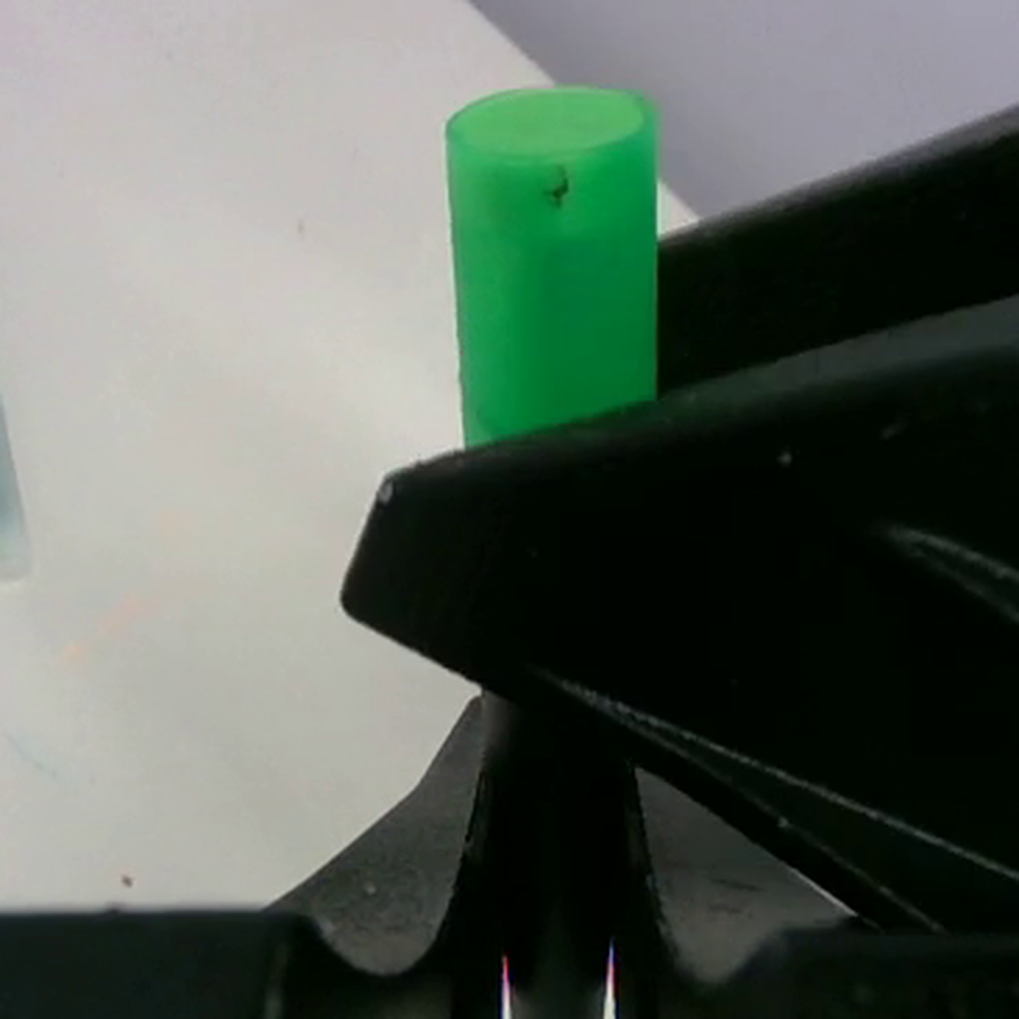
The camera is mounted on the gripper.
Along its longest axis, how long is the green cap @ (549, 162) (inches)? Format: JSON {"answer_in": 0.9}
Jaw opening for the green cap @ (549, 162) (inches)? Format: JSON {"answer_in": 0.6}
